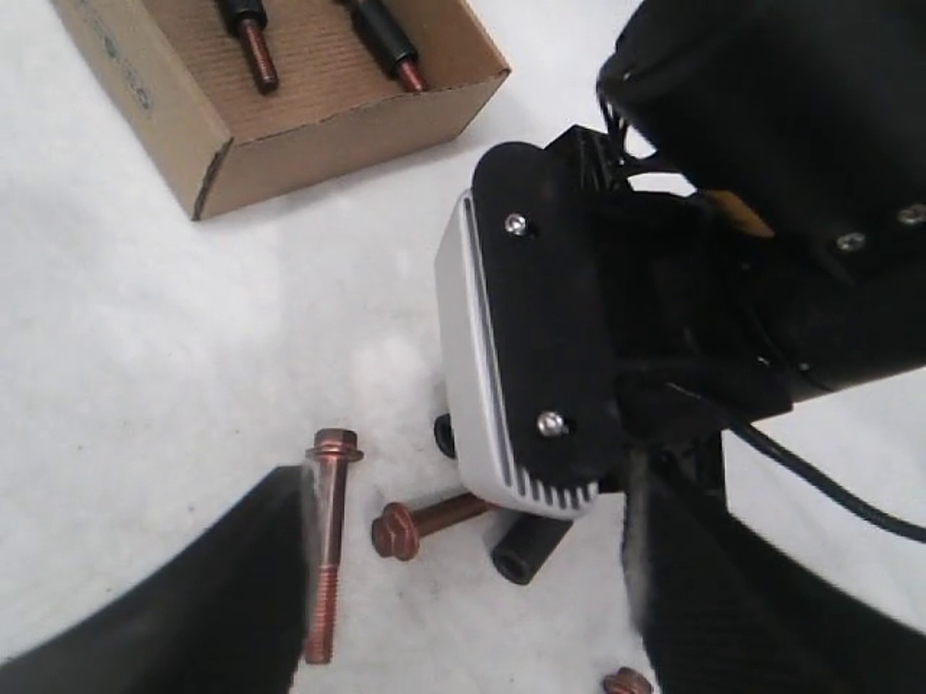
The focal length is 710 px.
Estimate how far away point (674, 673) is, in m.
0.099
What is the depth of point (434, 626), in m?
0.256
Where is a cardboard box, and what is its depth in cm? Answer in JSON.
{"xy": [233, 148], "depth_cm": 23.7}
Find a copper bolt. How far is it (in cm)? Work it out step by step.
Location: (336, 448)
Edges: (332, 657), (336, 430)
Apparent span = √((336 - 332)² + (657 - 430)²) = 227 px
Actual span ≈ 7.3 cm
Distance from the camera = focal length · actual span / apparent span = 710 · 7.3 / 227 = 22.8 cm
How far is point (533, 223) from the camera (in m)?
0.156
